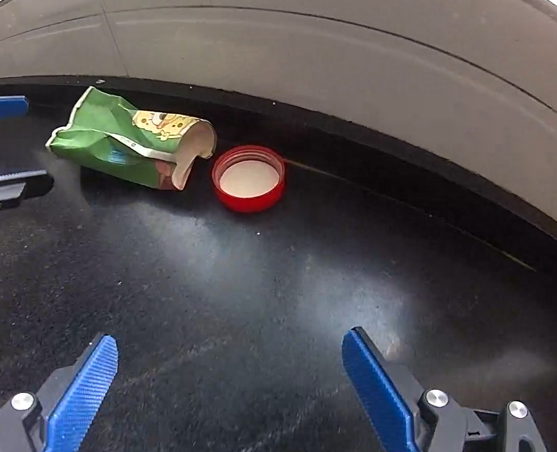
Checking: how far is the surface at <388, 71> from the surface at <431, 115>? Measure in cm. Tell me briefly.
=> The distance is about 3.6 cm.
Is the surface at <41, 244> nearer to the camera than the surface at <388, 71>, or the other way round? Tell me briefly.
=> The surface at <388, 71>, I think.
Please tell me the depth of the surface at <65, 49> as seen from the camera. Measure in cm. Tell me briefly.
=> The camera is 23.5 cm from the surface at <65, 49>.
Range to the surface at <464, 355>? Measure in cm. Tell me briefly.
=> The depth is 17.7 cm.
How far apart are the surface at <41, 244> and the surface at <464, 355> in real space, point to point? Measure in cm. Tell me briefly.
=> 34.4 cm or so.
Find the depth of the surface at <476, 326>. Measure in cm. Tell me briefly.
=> 18.7 cm or so.
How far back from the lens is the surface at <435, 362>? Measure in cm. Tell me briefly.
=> Its depth is about 17.6 cm.
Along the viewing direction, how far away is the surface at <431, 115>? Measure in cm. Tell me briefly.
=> The depth is 16.6 cm.
